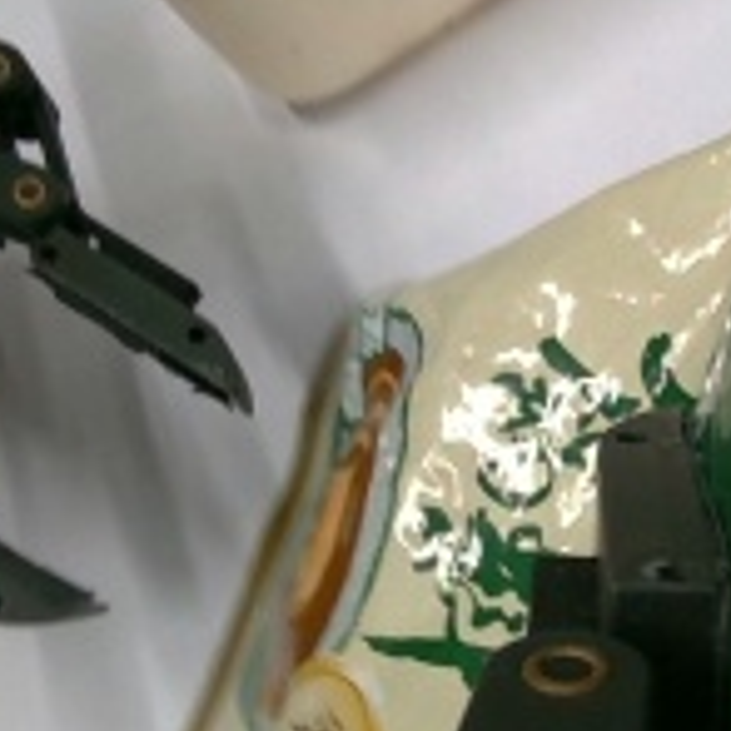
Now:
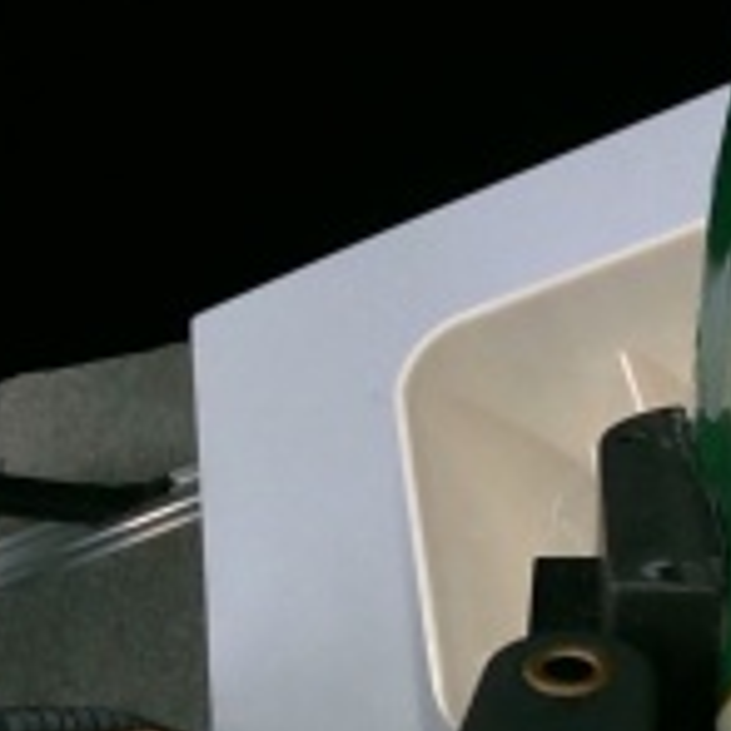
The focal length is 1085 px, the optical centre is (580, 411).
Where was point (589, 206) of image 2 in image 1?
out of view
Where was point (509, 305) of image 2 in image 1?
out of view
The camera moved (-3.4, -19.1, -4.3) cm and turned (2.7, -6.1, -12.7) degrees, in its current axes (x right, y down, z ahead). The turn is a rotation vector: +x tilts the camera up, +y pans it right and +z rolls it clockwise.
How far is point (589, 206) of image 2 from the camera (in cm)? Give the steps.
Match in image 1: out of view, so can't triangulate
Estimated depth ≈ 47.3 cm
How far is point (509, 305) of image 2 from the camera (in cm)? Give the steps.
Match in image 1: out of view, so can't triangulate
Estimated depth ≈ 32.2 cm
